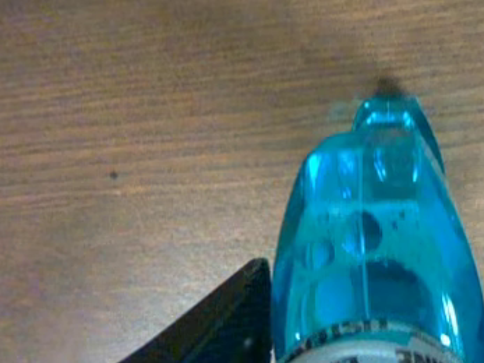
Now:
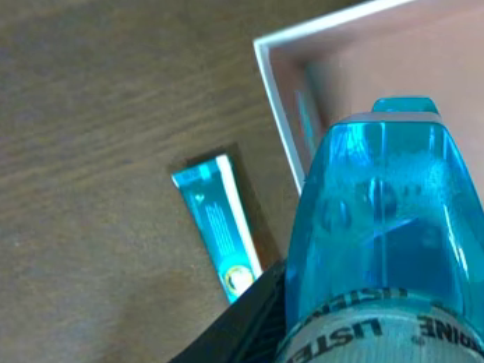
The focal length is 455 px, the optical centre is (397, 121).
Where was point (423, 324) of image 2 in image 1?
on the gripper
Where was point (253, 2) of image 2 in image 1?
out of view
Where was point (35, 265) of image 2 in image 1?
hidden
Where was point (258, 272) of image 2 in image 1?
out of view
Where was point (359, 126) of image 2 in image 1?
moved
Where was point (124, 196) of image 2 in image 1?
out of view
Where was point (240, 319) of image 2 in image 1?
on the gripper
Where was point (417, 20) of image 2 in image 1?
out of view
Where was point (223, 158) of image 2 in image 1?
out of view
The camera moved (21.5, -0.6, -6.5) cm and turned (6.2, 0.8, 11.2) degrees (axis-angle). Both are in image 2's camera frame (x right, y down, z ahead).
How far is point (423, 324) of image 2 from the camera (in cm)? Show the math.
Match in image 1: it moves with the camera, so can't triangulate
Depth ≈ 6.5 cm
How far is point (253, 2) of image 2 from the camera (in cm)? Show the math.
Match in image 1: out of view, so can't triangulate
Depth ≈ 26.6 cm
